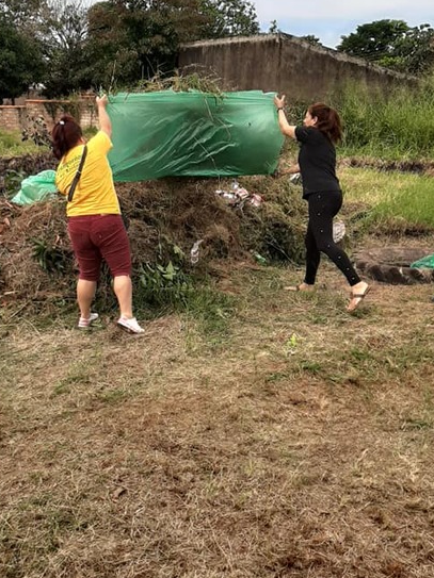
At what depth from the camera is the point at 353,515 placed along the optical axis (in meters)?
2.18

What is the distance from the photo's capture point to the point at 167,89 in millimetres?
4390

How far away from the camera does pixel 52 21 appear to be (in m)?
31.1

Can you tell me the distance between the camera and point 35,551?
2.02 m

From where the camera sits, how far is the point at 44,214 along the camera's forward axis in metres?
4.74

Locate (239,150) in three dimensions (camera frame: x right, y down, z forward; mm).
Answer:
(161, -1005, 4283)

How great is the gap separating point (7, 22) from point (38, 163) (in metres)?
20.4

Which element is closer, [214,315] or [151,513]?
[151,513]

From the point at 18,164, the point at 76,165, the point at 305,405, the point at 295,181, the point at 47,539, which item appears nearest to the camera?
the point at 47,539

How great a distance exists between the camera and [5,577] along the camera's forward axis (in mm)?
1931

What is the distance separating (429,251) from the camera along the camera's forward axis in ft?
19.3

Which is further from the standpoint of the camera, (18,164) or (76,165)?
(18,164)

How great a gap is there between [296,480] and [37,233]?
3099 mm

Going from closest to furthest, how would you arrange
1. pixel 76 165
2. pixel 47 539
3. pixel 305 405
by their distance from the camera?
pixel 47 539
pixel 305 405
pixel 76 165

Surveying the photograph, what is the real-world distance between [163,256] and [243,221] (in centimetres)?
131

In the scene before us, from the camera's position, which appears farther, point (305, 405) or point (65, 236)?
point (65, 236)

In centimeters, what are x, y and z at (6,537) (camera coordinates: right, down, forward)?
(-74, 87, 209)

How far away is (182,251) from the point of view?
478 cm

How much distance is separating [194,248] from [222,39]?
499 inches

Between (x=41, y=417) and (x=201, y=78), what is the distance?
2.81m

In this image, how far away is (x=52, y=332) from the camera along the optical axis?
156 inches

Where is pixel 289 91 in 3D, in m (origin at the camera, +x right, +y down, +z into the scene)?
(1.74, -4.78, 14.24)

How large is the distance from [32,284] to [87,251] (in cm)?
78
